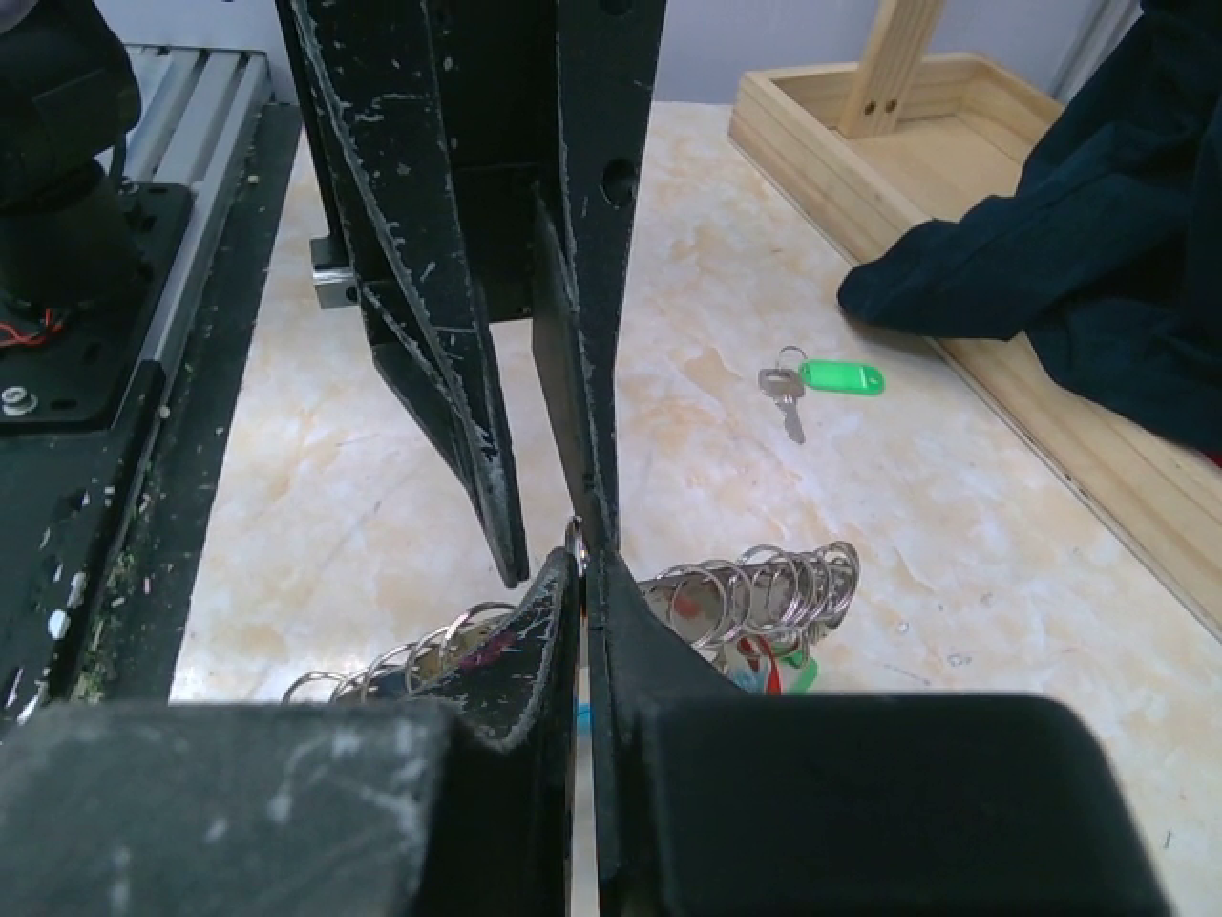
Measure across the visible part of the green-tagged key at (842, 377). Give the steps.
Real size ≈ 4.8 cm
Edge pixels: (800, 373), (883, 381)
Apparent size = √((883 - 800)² + (381 - 373)²) = 83 px
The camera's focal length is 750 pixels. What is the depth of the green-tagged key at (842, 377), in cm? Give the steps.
Distance = focal length · real size / apparent size = 750 · 4.8 / 83 = 43.4 cm
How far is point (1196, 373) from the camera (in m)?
0.334
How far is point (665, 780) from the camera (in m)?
0.032
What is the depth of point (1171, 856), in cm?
27.0
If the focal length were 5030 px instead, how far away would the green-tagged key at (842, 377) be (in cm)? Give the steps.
Distance = focal length · real size / apparent size = 5030 · 4.8 / 83 = 290.9 cm
